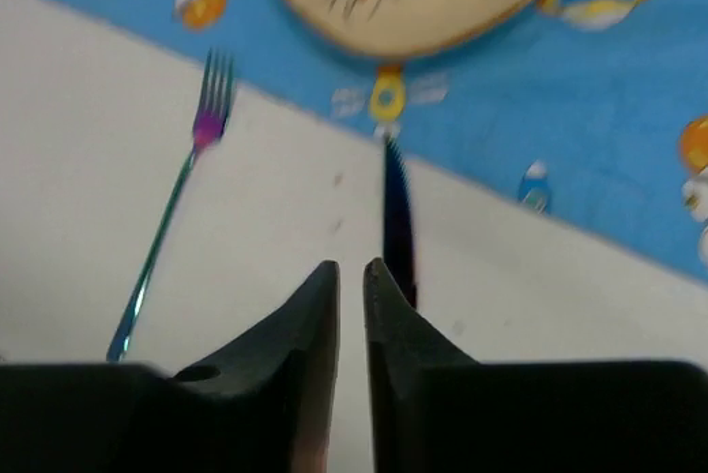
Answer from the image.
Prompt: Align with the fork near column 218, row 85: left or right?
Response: Left

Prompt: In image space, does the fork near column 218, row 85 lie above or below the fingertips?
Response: Above

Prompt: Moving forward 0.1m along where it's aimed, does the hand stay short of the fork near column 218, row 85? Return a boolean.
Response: True

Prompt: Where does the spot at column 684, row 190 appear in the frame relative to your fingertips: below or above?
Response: Above

